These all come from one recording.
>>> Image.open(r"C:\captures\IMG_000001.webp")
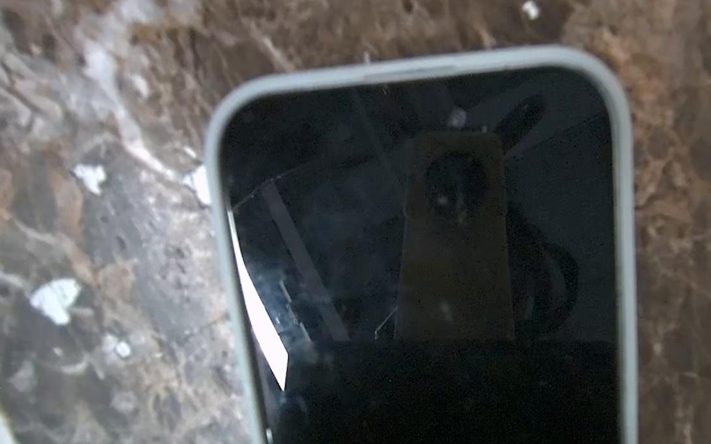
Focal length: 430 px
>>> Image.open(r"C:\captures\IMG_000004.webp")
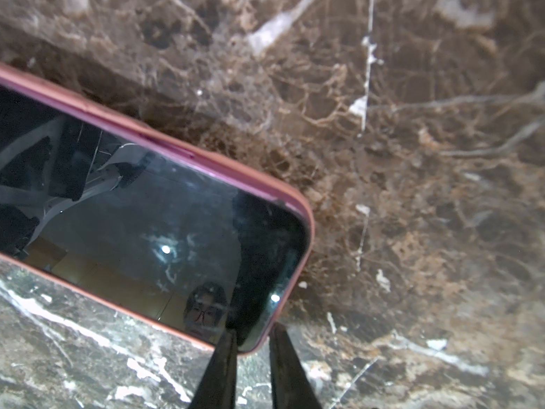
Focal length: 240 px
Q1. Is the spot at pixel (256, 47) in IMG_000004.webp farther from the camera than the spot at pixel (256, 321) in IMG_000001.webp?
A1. no

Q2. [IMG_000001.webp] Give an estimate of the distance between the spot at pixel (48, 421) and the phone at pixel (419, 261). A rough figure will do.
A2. 9 cm

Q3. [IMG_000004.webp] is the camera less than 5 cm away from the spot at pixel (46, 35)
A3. no

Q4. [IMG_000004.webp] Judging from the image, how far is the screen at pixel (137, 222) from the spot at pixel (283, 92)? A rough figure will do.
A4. 7 cm

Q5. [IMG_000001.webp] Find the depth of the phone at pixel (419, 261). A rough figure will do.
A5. 9 cm

